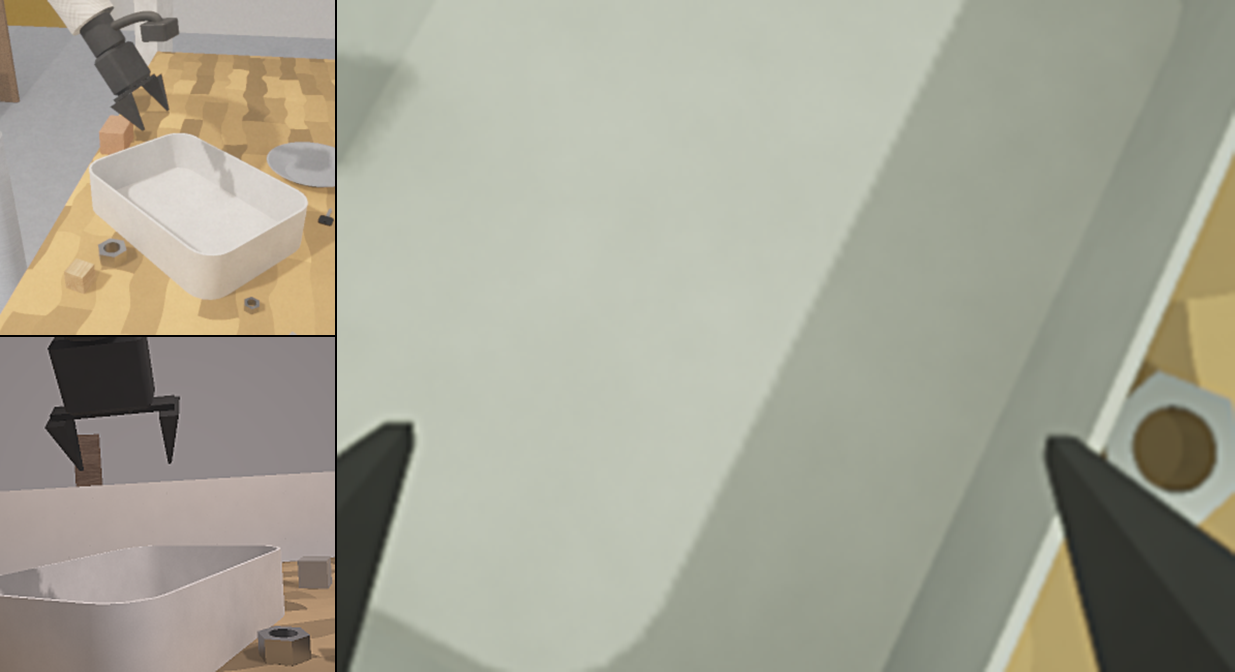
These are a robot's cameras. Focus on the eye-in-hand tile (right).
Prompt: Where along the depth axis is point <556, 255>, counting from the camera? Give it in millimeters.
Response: around 286 mm

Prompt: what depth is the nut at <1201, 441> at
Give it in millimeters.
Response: around 289 mm

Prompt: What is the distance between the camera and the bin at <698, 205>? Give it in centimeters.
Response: around 28.9 cm

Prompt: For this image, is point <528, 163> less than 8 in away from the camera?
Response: no

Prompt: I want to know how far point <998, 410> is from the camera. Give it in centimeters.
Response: around 29.4 cm

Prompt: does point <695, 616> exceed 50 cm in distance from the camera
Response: no

